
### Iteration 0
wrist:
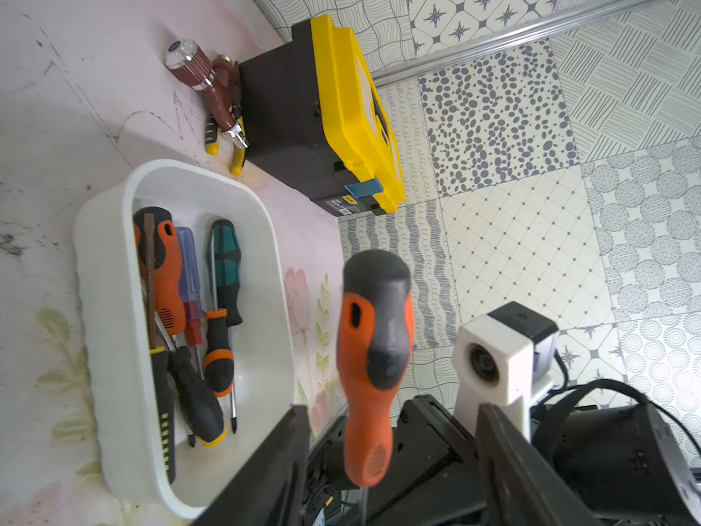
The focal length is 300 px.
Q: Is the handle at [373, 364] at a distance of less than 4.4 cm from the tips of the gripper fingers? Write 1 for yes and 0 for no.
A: 1
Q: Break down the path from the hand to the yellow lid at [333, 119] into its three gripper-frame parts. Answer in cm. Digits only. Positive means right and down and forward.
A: [-7.4, -6.5, 34.1]
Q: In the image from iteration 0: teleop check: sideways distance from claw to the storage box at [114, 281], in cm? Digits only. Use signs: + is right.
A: -17.9

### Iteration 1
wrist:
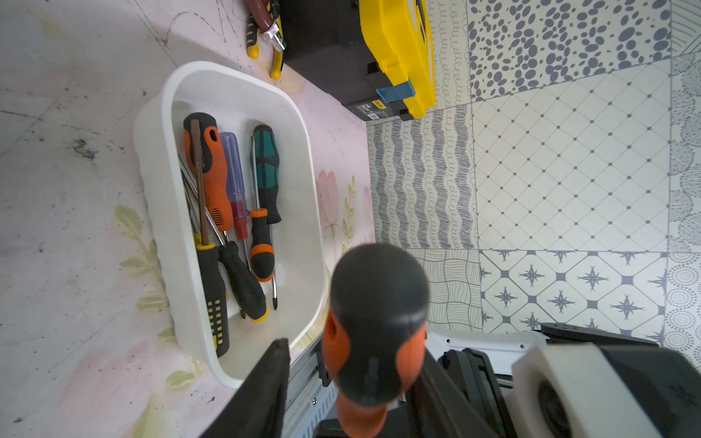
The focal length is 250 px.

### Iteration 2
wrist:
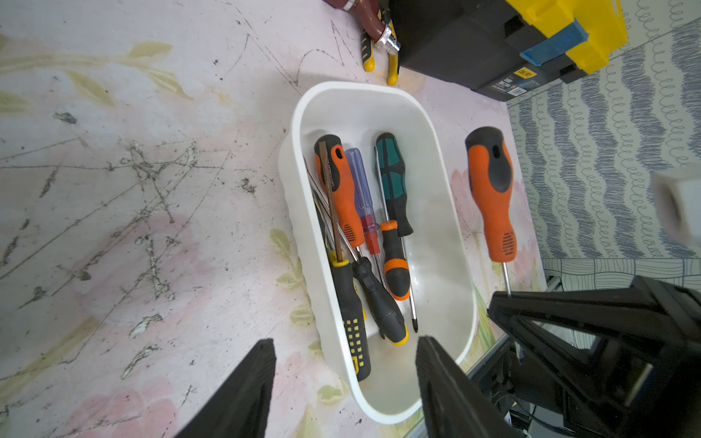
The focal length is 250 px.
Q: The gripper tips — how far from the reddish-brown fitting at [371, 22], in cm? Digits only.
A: 32.0
